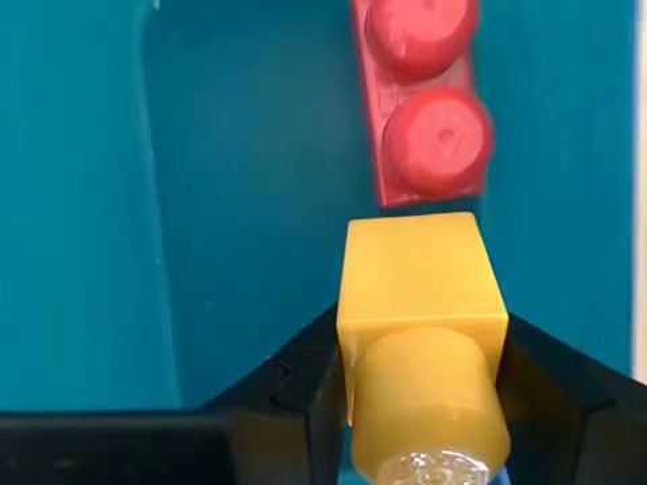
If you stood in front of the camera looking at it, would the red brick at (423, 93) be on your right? No.
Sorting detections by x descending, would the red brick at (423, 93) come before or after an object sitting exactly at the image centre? Before.
